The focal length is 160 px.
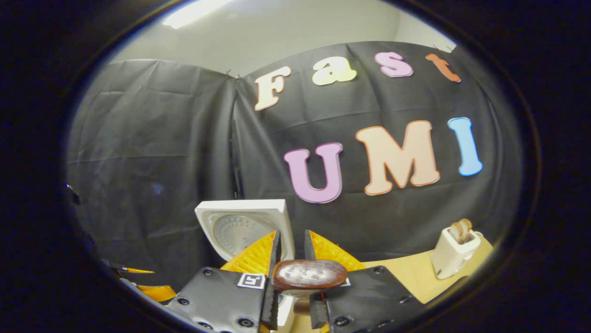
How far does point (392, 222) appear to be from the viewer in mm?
525

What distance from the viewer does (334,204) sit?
64.7 cm

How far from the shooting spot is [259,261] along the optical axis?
0.078m

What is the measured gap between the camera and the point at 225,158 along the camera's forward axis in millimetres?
791

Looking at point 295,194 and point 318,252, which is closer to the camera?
point 318,252

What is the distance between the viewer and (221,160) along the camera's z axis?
0.775 m

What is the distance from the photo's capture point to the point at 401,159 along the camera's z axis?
52.5 cm

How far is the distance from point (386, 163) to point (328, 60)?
2.399 feet

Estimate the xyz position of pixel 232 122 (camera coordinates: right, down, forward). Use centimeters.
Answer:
(-40.3, -32.1, 88.2)

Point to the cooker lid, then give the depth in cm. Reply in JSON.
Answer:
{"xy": [243, 226], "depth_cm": 29.5}

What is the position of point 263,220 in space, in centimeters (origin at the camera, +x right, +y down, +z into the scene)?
(-6.4, 12.3, 28.1)

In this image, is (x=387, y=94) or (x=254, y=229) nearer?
(x=254, y=229)

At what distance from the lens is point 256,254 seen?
0.287 ft

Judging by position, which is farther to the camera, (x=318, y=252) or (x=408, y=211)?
(x=408, y=211)

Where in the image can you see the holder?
[456,252]

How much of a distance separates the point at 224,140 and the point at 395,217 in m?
0.997

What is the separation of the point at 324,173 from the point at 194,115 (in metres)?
0.795

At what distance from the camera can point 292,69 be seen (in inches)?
30.53

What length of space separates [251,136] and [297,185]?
16.77 inches
